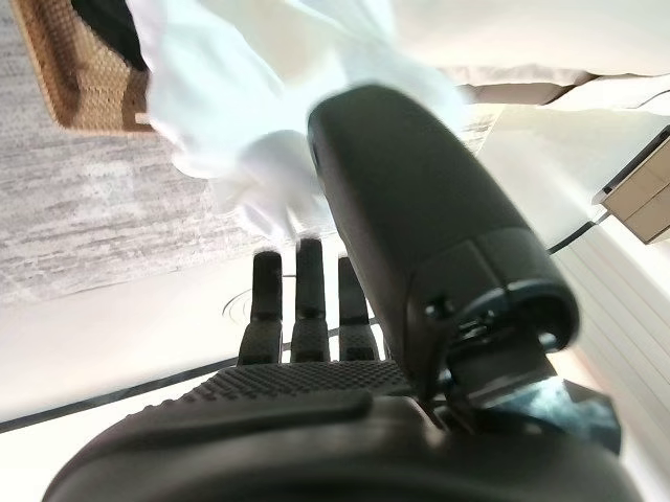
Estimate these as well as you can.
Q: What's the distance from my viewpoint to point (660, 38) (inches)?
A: 19.0 inches from the camera.
